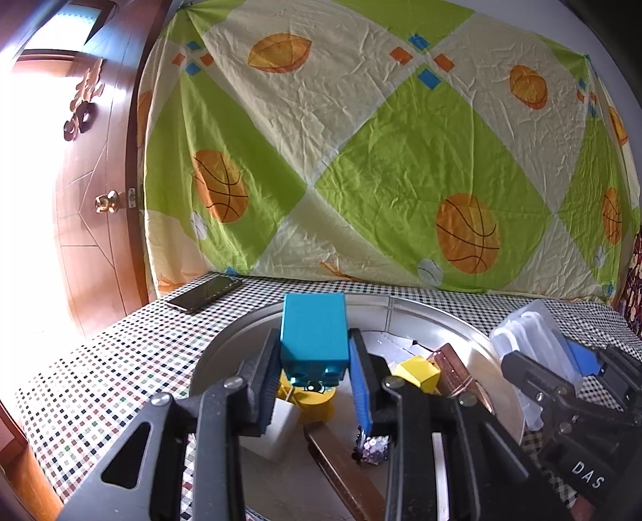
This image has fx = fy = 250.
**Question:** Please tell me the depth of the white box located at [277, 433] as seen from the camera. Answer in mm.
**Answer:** 141 millimetres

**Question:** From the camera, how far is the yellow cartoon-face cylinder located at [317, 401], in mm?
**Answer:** 171 millimetres

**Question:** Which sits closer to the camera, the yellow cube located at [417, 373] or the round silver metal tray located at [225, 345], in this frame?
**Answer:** The yellow cube

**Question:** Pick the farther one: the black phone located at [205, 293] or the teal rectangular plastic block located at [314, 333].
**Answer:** The black phone

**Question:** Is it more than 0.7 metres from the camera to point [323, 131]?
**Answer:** No

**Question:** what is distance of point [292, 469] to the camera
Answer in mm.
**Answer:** 137 millimetres

